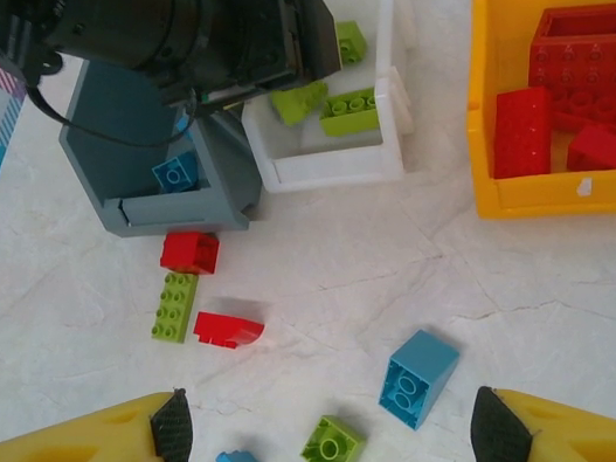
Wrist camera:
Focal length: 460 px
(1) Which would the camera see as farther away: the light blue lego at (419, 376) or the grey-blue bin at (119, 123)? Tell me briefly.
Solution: The grey-blue bin, I'd say.
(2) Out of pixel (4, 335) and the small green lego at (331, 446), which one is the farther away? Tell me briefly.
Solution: Pixel (4, 335) is farther.
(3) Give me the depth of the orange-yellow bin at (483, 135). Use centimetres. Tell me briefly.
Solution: Depth: 28.0 centimeters.
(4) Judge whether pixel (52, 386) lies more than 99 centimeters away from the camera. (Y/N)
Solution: N
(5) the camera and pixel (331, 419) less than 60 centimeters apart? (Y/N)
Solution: Y
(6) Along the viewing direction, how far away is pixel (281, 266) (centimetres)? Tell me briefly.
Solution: It's roughly 40.0 centimeters from the lens.
